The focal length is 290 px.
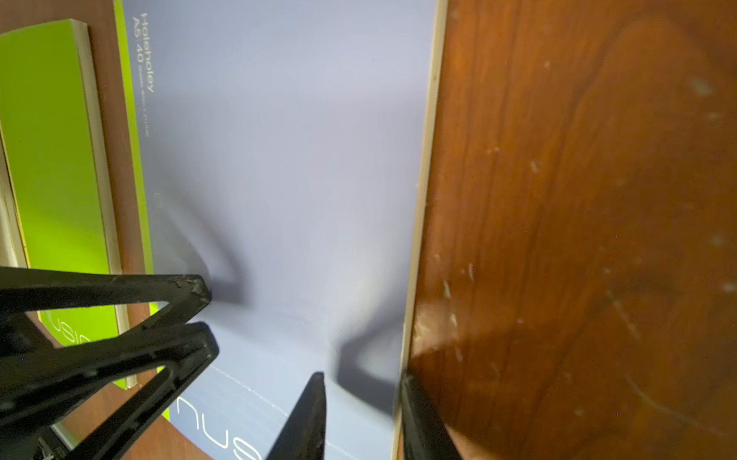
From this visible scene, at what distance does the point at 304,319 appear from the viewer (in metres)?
0.109

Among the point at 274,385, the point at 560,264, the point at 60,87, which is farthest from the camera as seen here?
the point at 60,87

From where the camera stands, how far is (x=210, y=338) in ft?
0.380

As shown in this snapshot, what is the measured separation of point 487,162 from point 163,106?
0.443 feet

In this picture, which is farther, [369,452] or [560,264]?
[369,452]

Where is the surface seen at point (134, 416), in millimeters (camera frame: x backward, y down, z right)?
(-106, 64, -86)

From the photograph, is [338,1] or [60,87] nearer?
[338,1]

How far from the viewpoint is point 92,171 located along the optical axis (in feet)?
0.536

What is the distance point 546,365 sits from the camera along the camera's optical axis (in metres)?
0.073

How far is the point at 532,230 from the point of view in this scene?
0.069 metres

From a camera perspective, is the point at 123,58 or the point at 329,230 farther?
the point at 123,58

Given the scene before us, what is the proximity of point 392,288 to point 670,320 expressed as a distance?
0.064 metres

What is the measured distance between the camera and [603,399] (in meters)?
0.069

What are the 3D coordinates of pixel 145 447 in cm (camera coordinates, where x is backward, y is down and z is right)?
(-20.7, 14.5, -16.0)

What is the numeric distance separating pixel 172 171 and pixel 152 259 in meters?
0.053

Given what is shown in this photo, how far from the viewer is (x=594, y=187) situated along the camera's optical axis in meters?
0.062

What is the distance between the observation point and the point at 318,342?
0.355 ft

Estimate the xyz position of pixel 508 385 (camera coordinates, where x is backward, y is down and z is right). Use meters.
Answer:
(-0.079, 0.040, 0.038)

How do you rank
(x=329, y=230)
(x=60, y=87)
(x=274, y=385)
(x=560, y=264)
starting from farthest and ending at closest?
(x=60, y=87)
(x=274, y=385)
(x=329, y=230)
(x=560, y=264)

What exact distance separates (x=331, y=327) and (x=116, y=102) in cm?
15.2

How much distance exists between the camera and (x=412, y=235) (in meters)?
0.083

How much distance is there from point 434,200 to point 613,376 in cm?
5.7

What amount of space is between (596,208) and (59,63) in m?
0.251
